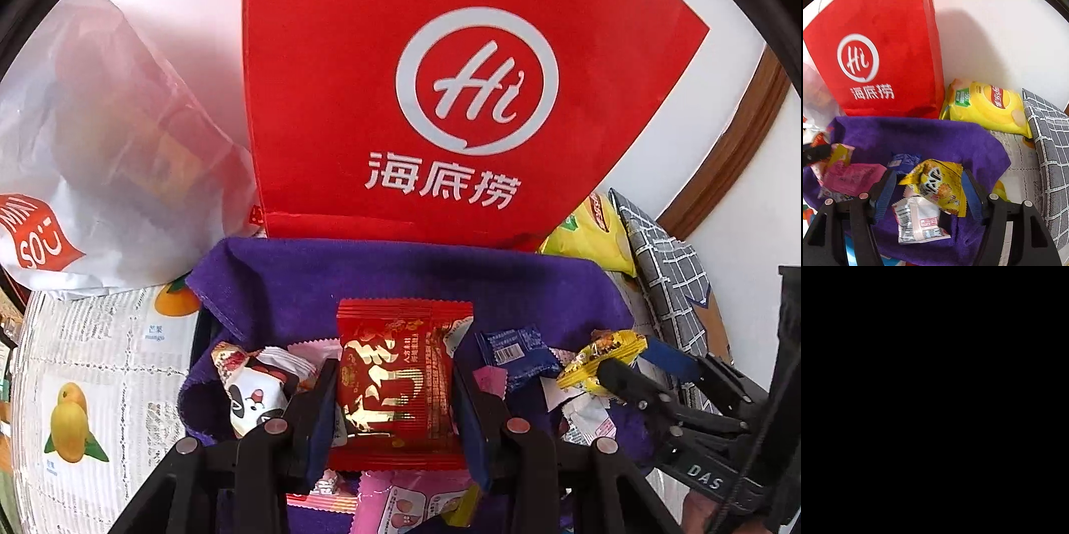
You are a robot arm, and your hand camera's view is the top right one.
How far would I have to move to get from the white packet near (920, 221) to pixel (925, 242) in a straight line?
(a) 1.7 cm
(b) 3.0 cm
(b) 3.0 cm
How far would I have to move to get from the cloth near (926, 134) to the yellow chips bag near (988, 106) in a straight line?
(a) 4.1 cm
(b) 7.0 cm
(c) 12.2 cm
(c) 12.2 cm
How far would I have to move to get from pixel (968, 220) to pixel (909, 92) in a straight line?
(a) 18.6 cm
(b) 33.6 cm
(a) 18.6 cm
